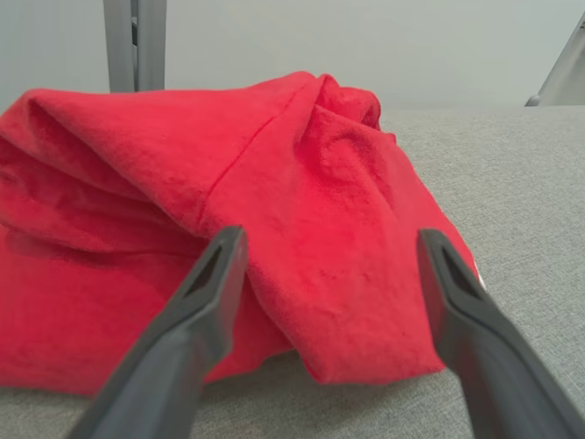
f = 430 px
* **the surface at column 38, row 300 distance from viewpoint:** 195mm.
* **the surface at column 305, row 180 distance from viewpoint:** 173mm.
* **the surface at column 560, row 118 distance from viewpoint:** 593mm.
